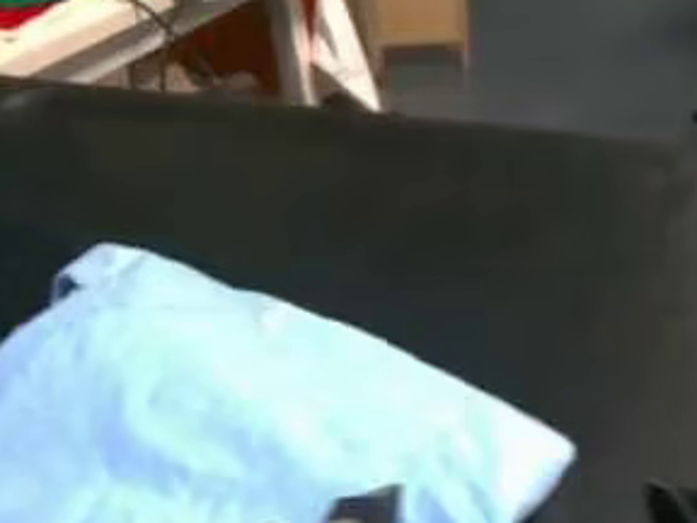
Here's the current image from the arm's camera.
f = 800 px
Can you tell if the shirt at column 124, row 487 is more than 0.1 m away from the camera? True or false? true
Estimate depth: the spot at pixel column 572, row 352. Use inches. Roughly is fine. approximately 14 in
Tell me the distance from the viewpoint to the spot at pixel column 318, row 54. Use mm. approximately 1291 mm
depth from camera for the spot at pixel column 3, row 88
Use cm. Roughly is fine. approximately 77 cm
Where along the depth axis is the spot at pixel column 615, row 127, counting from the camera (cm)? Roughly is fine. approximately 233 cm
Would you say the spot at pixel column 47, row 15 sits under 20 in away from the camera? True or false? false
